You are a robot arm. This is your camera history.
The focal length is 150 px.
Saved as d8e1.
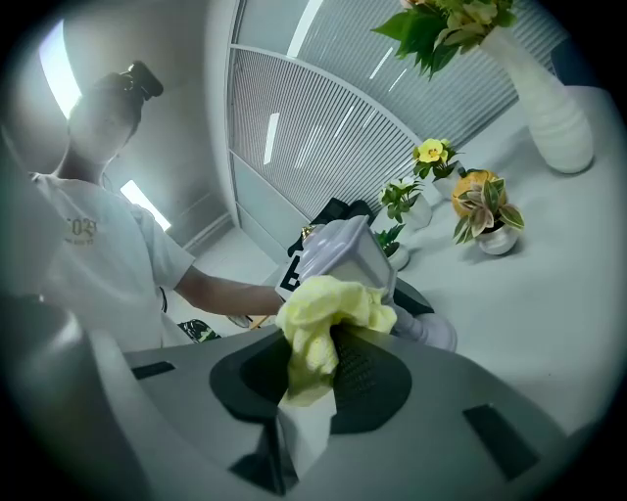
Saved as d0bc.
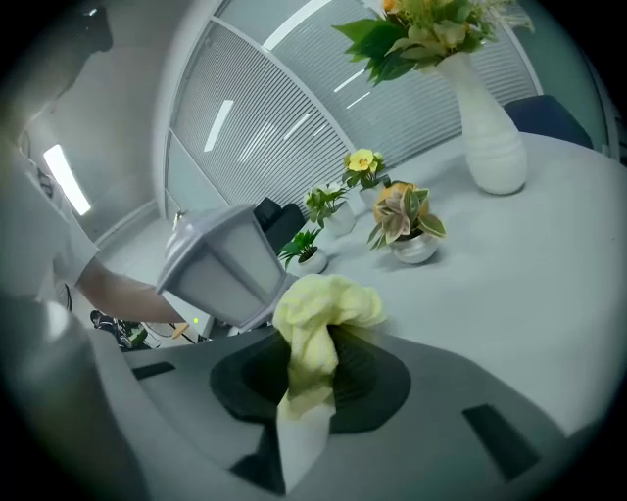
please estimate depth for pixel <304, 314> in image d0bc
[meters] 0.088 m
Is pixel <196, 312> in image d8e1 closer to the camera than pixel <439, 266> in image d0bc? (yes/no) no
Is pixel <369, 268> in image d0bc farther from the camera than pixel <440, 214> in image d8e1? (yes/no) no
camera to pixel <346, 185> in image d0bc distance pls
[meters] 0.340 m
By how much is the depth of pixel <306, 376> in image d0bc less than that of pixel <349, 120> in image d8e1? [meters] 0.541 m
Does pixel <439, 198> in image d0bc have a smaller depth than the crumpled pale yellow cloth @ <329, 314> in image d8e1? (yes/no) no
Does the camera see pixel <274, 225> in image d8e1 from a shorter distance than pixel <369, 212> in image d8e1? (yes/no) no
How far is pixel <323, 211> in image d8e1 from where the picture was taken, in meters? 1.058 m
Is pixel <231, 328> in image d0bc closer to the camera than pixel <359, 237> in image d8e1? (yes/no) no
